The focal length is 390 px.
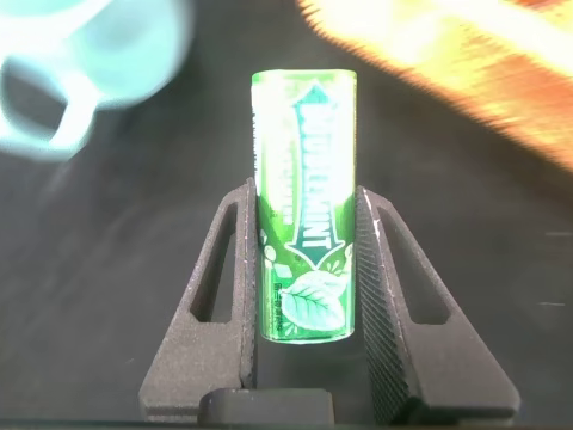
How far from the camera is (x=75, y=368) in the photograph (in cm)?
19.5

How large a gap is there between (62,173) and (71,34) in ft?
0.341

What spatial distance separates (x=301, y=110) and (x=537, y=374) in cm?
21.5

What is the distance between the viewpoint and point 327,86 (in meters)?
0.103

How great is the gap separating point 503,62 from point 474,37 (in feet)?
0.060

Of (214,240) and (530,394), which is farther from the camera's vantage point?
(530,394)

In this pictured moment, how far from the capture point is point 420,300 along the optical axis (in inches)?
3.51

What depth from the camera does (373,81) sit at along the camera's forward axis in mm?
210

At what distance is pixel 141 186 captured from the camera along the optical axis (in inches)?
7.83

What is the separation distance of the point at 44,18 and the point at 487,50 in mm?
162

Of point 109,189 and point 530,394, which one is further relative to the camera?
point 530,394

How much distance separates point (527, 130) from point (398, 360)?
0.180m

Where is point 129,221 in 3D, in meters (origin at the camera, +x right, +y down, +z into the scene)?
(-0.081, 0.003, 0.198)

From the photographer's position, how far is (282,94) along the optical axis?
0.338 feet

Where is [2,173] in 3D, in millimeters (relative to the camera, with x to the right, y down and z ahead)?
(-146, -21, 193)

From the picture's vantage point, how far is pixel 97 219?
19.7 cm

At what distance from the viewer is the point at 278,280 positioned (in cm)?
11.0

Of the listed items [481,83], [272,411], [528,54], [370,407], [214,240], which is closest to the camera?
[272,411]

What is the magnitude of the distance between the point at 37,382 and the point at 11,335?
0.092ft

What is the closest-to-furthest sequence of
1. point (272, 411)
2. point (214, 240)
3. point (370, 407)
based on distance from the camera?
point (272, 411)
point (214, 240)
point (370, 407)

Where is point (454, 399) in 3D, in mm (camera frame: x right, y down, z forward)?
(29, 32, 67)

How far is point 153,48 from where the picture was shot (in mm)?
163
